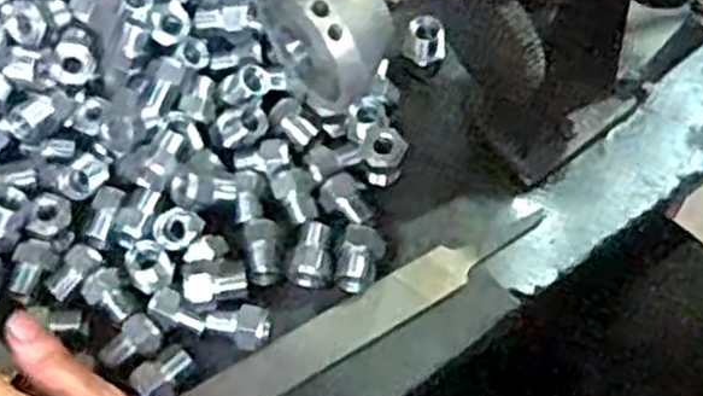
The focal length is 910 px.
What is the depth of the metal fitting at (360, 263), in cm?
44.9
